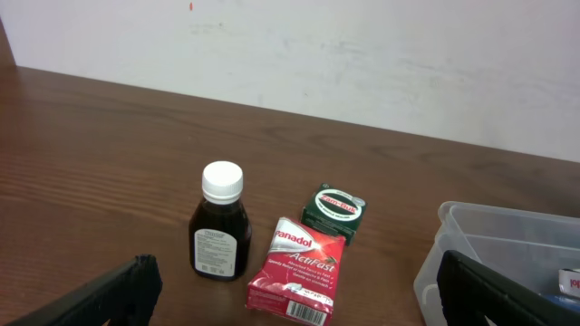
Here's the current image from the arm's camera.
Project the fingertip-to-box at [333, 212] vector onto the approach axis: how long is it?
around 8.0 inches
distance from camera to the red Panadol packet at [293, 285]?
around 9.3 inches
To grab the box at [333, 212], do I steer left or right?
right
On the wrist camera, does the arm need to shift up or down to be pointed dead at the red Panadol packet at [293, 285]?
down
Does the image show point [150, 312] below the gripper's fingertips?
yes
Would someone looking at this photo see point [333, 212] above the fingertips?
yes
